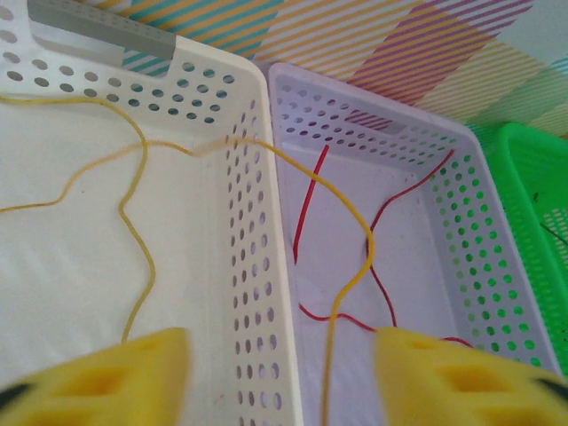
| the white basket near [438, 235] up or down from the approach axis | down |
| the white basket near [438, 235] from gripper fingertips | 13.8 inches |
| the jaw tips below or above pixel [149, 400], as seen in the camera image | above |
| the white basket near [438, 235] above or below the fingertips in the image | above |
